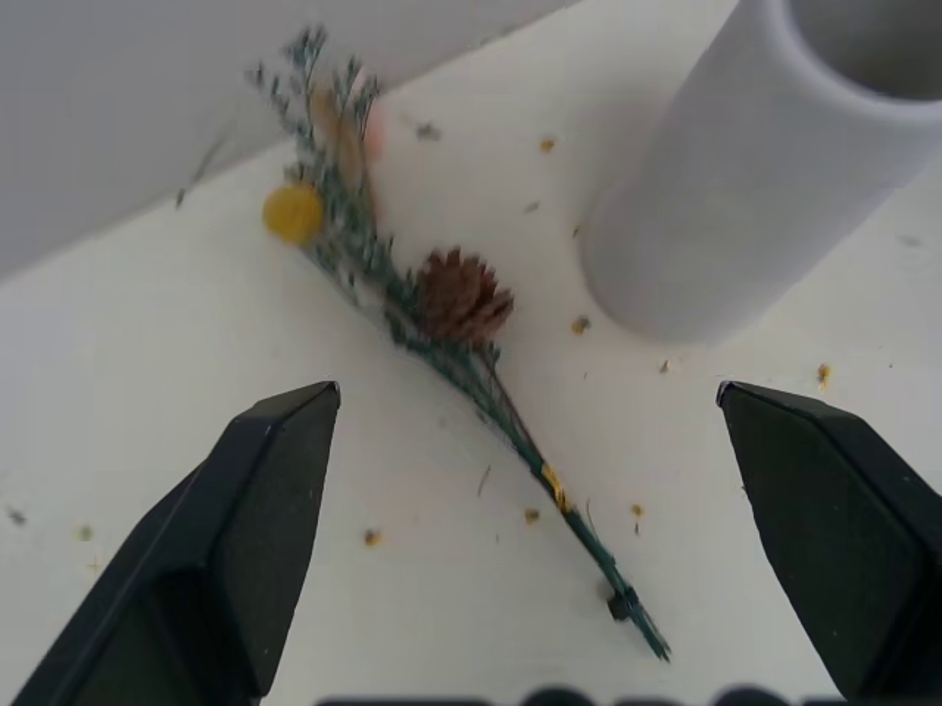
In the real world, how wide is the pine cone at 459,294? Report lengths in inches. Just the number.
1.6
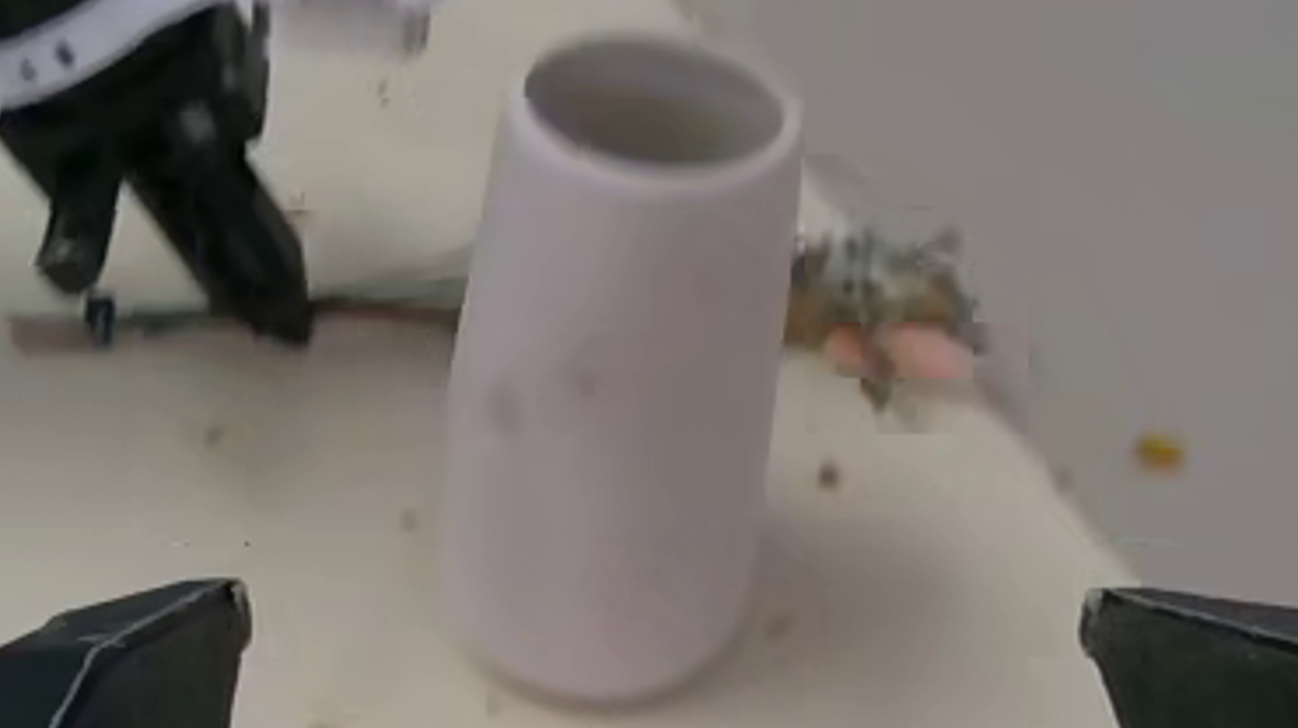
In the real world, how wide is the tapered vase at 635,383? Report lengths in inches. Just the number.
2.6
